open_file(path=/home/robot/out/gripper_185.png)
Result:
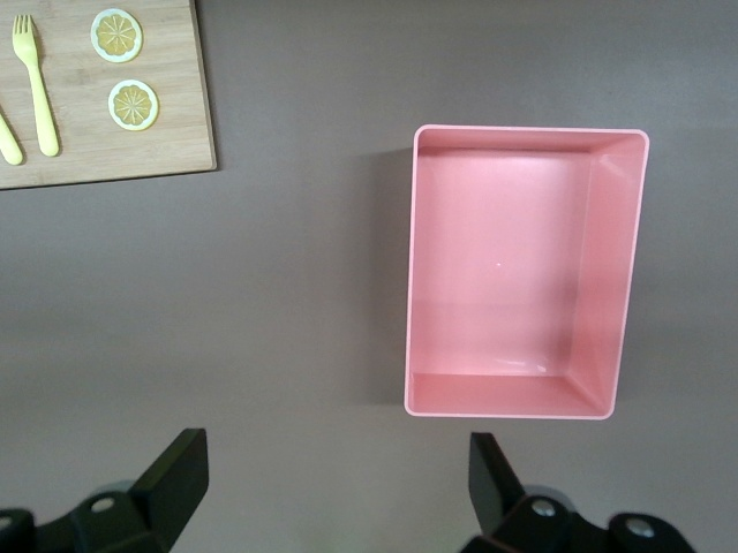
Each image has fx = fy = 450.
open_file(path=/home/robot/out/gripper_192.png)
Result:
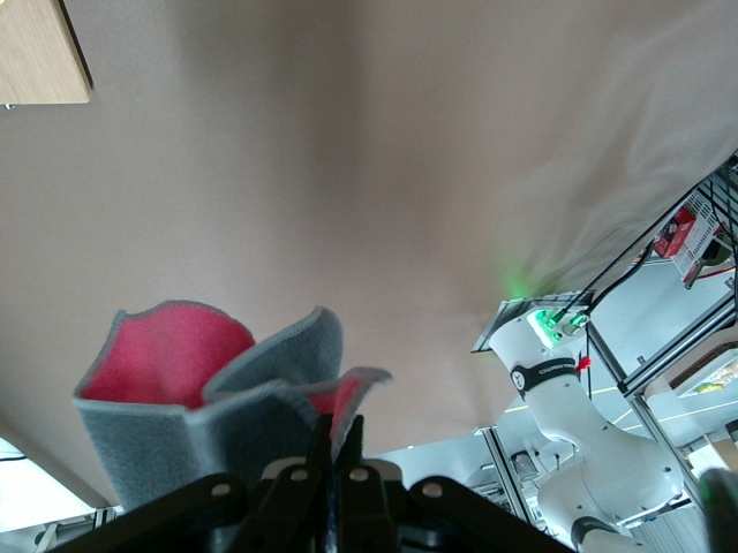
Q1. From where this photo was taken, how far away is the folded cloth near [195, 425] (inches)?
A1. The folded cloth near [195, 425] sits about 6.1 inches away.

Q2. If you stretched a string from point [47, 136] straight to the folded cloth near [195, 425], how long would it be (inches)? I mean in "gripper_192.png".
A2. About 15.7 inches.

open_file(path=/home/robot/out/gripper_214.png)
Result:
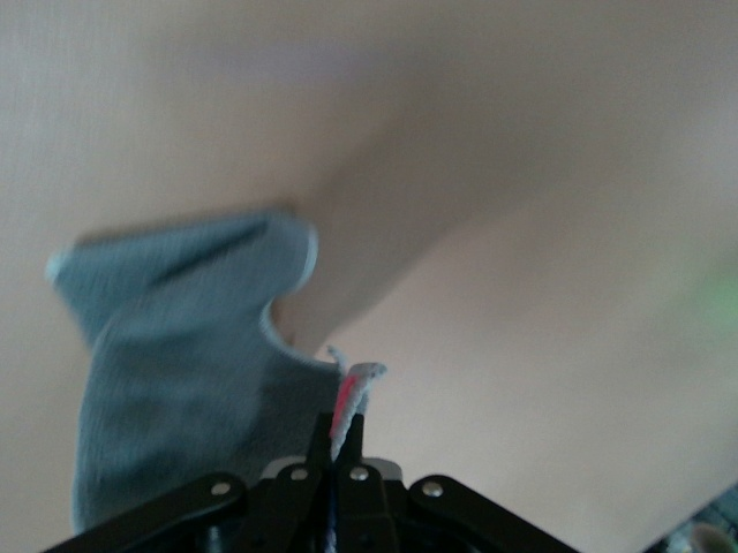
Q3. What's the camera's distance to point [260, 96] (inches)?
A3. The depth is 7.5 inches.

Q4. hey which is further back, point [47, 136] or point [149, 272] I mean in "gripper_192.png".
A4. Point [149, 272] is farther.

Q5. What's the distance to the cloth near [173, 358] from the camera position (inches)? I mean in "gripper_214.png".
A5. 8.6 inches from the camera.

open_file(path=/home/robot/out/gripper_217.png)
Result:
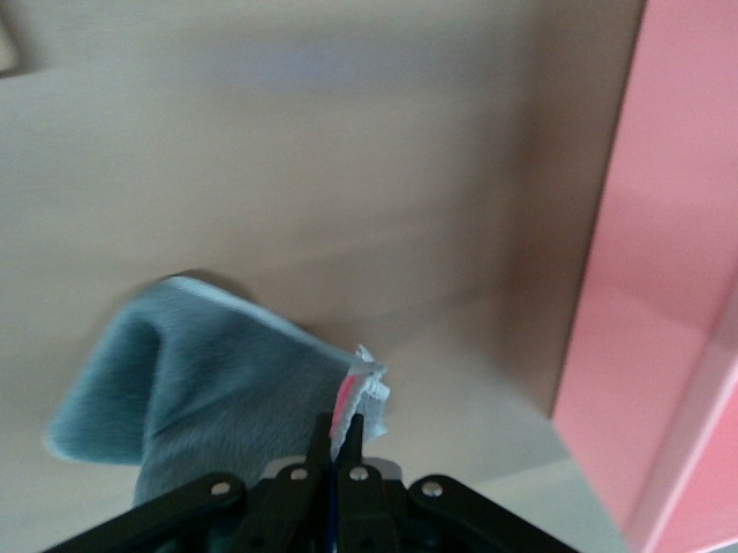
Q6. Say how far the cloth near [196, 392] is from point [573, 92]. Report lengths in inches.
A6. They're about 9.1 inches apart.

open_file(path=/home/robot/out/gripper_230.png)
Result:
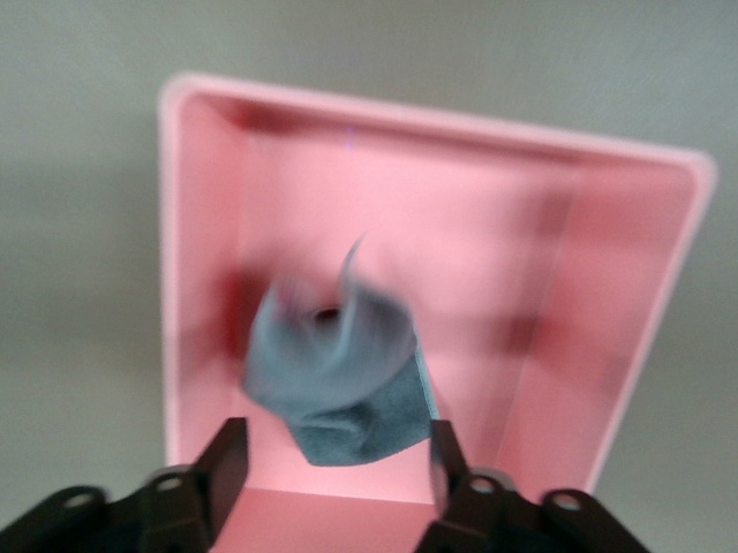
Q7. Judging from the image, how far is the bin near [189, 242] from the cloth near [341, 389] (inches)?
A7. That's roughly 4.8 inches.

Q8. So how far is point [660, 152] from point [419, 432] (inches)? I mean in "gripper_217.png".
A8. I get 8.4 inches.

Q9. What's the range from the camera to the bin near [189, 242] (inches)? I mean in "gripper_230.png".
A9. The bin near [189, 242] sits about 8.6 inches away.

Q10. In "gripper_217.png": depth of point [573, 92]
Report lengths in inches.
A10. Its depth is about 8.2 inches.

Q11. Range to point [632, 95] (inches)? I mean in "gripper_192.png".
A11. About 21.3 inches.

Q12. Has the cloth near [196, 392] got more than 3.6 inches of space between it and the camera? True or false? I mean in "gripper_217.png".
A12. True

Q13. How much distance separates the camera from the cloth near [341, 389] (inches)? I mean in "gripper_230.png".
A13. Depth: 10.5 inches.

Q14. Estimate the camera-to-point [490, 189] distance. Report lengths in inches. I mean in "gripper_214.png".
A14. Looks like 9.6 inches.

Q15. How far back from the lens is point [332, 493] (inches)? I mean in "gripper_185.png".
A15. Around 25.2 inches.

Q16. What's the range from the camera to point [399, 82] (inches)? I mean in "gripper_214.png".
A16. Approximately 8.0 inches.

